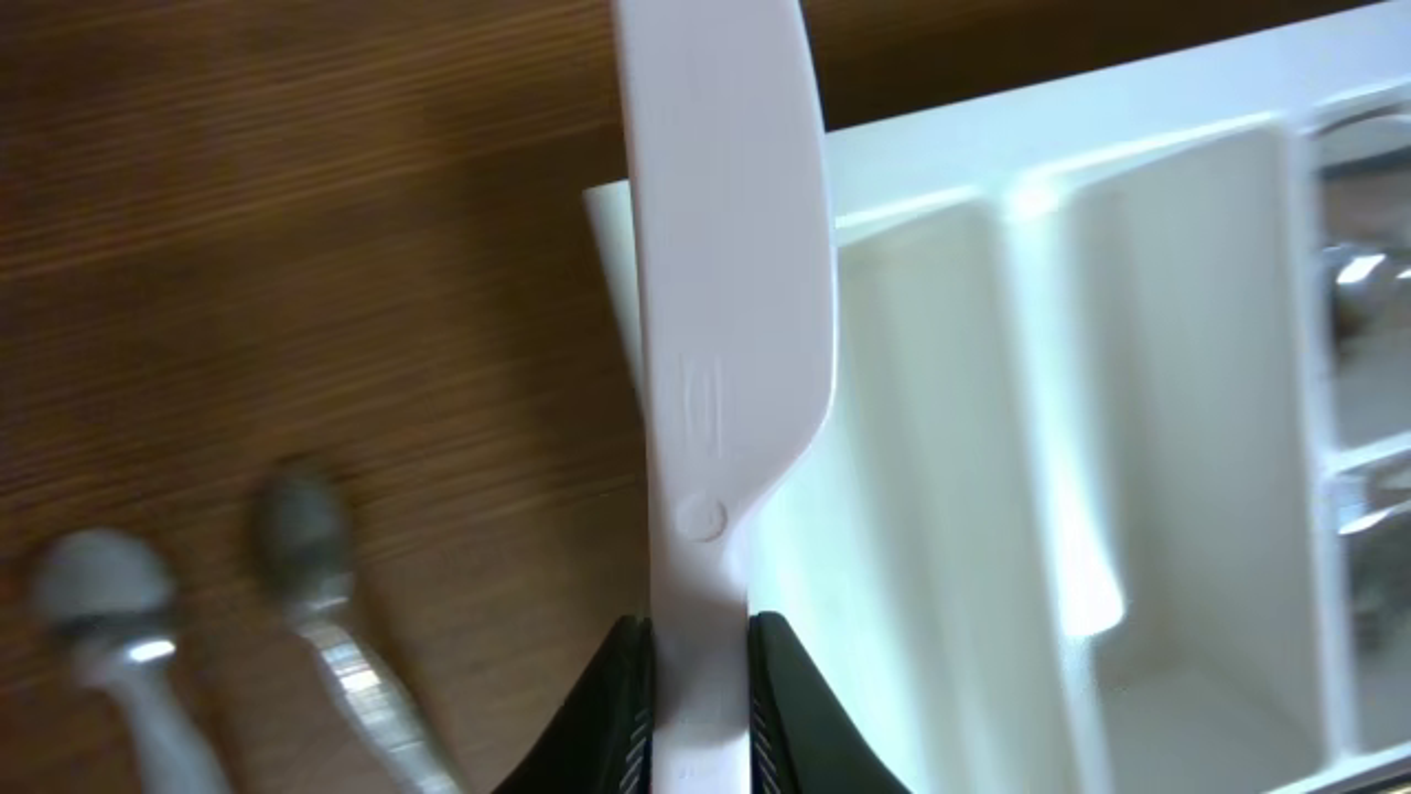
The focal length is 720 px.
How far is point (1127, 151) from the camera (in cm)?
18.0
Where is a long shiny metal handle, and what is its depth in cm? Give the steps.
Pixel: (360, 680)
Endpoints: (355, 726), (405, 693)
Span in pixels = √((405 - 355)² + (726 - 693)²) = 60 px
Actual span ≈ 1.8 cm
Distance from the camera = focal length × actual span / span in pixels = 720 × 1.8 / 60 = 21.6 cm
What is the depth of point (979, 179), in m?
0.173
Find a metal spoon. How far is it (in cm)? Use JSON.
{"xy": [300, 517], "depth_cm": 20.7}
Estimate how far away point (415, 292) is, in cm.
20.4
